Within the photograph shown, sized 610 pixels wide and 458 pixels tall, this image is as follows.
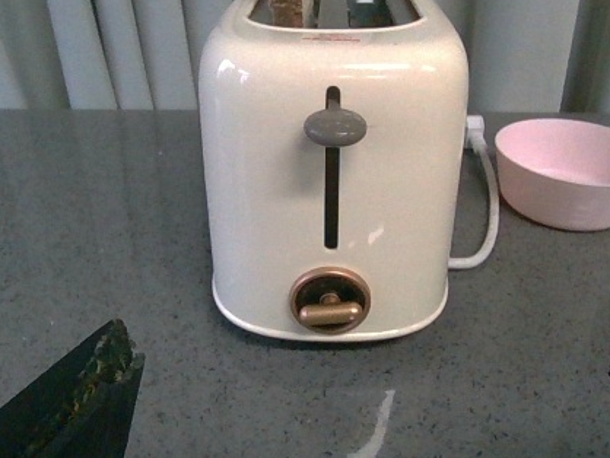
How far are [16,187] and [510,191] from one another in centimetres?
39.1

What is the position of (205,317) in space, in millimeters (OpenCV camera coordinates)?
(-57, 50, 337)

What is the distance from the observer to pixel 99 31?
0.591 metres

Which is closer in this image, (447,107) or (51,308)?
(447,107)

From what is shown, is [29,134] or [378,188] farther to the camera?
[29,134]

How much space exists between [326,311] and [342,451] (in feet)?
0.202

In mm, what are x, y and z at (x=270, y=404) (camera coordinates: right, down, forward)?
(-16, 84, 283)

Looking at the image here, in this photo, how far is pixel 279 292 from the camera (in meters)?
0.283

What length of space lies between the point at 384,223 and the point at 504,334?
112 millimetres

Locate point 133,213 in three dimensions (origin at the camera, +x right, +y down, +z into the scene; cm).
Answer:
(-12.9, -1.2, 44.0)

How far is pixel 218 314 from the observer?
33.9 cm

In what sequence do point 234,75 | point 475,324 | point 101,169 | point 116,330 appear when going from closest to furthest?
point 116,330
point 234,75
point 475,324
point 101,169

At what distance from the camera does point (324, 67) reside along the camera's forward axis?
231 mm

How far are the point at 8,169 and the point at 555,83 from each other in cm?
54.4

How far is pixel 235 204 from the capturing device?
0.266 m

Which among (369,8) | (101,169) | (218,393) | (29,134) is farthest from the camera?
(29,134)

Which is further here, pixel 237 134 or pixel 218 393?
pixel 218 393

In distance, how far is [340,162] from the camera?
245 mm

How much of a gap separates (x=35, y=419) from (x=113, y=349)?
0.016 m

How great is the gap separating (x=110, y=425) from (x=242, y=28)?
20.9 cm

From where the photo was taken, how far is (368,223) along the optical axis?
0.263 m

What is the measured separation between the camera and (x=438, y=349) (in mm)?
314

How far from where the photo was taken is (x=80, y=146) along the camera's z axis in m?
0.546
